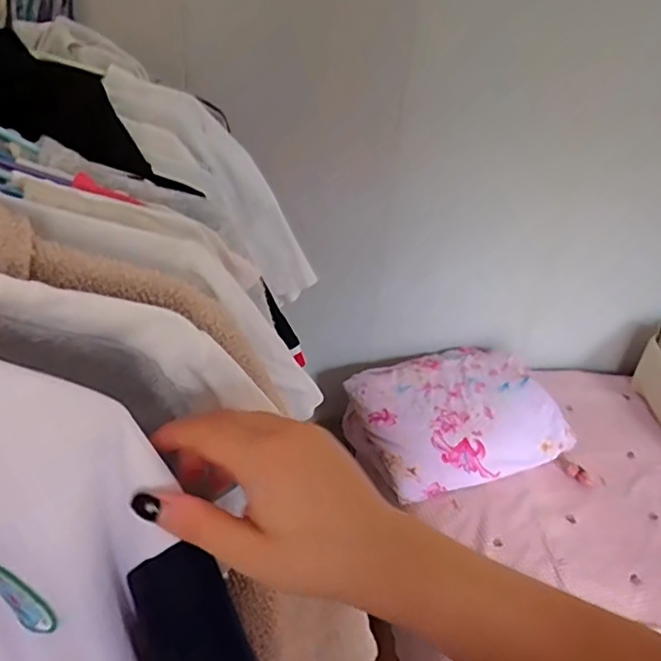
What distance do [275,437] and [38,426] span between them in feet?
0.326

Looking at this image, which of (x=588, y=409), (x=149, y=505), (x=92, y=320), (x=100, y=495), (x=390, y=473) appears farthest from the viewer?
(x=588, y=409)

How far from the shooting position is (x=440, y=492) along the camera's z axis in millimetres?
1073

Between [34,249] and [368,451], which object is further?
[368,451]

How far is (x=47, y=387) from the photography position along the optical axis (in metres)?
0.234

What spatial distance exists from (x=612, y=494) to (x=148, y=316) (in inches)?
43.21

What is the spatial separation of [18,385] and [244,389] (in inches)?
5.47

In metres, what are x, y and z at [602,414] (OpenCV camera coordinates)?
(0.628, 0.193, 1.308)

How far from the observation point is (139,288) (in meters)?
0.353

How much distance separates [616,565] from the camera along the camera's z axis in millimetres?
957

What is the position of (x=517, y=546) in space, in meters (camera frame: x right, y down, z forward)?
(0.325, 0.375, 0.984)

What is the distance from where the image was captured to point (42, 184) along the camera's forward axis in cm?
38.5

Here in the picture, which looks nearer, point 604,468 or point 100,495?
point 100,495

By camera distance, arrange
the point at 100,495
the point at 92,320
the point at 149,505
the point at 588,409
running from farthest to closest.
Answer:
the point at 588,409
the point at 92,320
the point at 100,495
the point at 149,505

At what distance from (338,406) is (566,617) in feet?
3.911

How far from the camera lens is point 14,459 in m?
0.242

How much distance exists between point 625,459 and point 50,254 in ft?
4.039

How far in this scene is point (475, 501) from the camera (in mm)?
1026

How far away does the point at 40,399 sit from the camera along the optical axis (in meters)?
0.234

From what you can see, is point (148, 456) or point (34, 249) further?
point (34, 249)

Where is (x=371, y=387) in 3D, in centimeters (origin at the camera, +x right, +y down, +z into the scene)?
(8.8, 12.4, 122.6)

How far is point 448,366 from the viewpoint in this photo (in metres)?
1.267

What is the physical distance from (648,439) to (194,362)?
1230 millimetres
